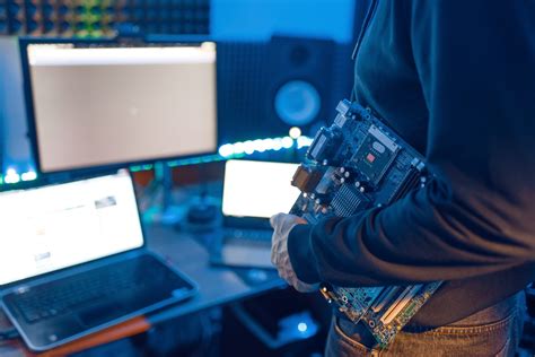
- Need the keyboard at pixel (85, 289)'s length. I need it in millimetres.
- ~282 millimetres
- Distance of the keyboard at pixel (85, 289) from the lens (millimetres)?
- ~1546 millimetres
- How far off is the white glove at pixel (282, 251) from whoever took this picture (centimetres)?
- ~135.1 centimetres
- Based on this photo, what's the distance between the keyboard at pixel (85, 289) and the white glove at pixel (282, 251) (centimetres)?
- ~41.6 centimetres
